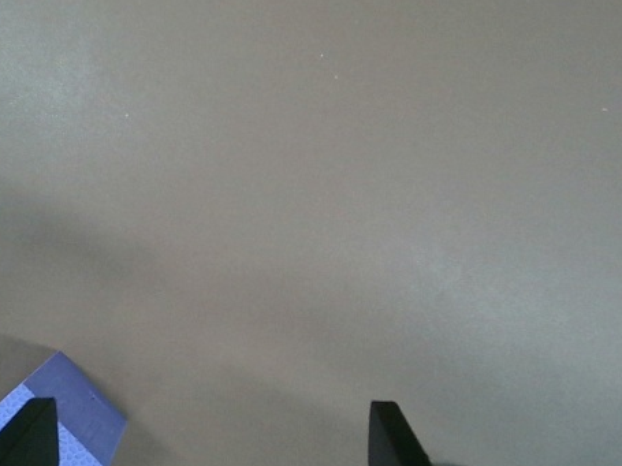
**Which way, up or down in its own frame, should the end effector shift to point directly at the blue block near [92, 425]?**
down

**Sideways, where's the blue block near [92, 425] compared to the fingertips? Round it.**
left: 3 inches

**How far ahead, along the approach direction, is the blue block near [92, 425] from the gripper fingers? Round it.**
4 inches

